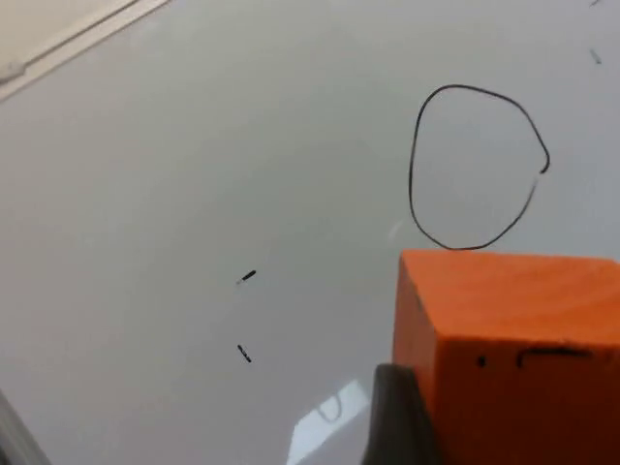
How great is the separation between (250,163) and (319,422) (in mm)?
164

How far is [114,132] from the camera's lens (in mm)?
364

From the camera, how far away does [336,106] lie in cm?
37.8

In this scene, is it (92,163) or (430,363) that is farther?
(92,163)

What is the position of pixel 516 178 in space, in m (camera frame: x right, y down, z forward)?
(0.134, -0.045, 0.382)

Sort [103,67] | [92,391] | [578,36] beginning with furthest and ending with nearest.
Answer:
[578,36], [103,67], [92,391]

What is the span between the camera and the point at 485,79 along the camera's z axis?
0.39 metres

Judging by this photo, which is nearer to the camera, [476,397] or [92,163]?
[476,397]

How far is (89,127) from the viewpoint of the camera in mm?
364

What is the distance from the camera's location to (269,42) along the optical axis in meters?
0.38

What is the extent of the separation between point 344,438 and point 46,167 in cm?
24.2

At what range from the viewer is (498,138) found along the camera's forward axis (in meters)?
0.38

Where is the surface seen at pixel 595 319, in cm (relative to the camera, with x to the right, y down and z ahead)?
(4.5, 1.1, 9.3)

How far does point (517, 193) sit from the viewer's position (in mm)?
381

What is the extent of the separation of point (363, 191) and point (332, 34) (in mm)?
105

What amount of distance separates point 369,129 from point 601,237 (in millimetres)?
164

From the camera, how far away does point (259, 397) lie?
352 millimetres

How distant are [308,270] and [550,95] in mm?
197

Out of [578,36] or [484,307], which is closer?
[484,307]

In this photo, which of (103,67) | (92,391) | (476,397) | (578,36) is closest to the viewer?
(476,397)

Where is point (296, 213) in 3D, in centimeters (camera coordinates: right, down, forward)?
(-0.8, -2.2, 36.7)

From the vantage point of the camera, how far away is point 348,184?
372 millimetres

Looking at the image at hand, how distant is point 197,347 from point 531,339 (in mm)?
289
